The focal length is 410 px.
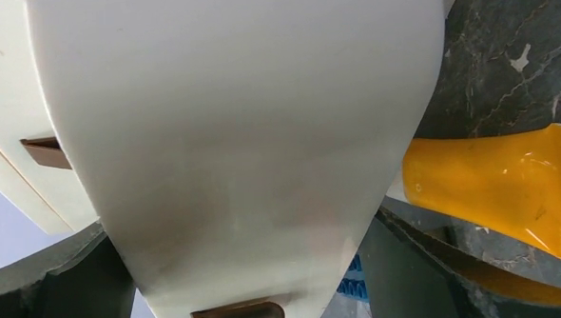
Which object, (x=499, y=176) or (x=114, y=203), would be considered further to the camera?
(x=499, y=176)

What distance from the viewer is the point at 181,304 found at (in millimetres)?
132

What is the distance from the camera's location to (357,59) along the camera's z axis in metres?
0.070

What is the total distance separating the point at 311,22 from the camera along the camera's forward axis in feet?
0.217

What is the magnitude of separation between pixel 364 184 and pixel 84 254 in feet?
0.216

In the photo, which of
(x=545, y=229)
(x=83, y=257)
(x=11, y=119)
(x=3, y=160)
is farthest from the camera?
(x=3, y=160)

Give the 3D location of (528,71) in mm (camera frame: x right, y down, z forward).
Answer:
(91, -32, 157)

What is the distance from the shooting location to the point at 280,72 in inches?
2.67

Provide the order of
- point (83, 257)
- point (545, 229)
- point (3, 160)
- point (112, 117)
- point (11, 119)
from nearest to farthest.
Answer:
point (112, 117) → point (83, 257) → point (545, 229) → point (11, 119) → point (3, 160)

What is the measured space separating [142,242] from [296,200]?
37 mm

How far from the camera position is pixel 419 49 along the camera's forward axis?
0.236 feet

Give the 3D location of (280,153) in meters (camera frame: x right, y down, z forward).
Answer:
(0.000, -0.001, 0.079)

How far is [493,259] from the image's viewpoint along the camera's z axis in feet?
0.620

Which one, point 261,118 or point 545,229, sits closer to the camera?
point 261,118

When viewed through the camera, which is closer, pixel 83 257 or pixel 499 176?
pixel 83 257

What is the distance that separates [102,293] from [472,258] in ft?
0.286

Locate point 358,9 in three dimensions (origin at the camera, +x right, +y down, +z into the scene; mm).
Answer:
(13, -24, 67)

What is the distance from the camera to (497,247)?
0.185m

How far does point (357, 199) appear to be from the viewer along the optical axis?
10.0 centimetres

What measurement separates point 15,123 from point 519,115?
0.689 feet

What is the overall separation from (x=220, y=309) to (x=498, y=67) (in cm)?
14.5

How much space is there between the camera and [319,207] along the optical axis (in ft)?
0.323

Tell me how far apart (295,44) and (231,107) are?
0.57 inches
